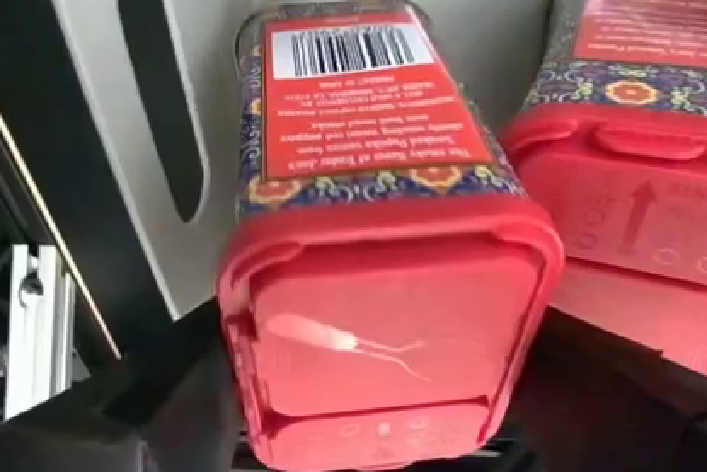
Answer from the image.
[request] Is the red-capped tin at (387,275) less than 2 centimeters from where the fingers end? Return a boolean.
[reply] false
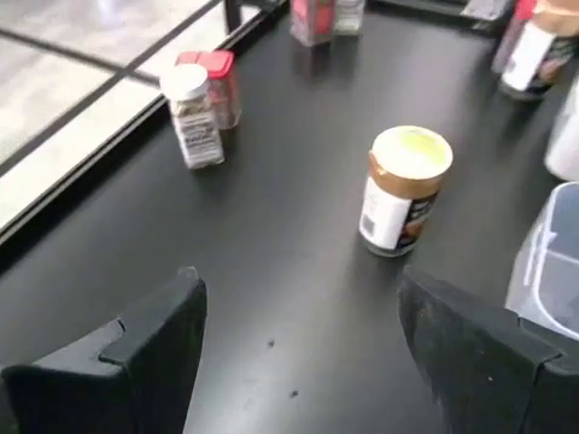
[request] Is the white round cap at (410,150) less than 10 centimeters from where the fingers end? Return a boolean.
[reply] false
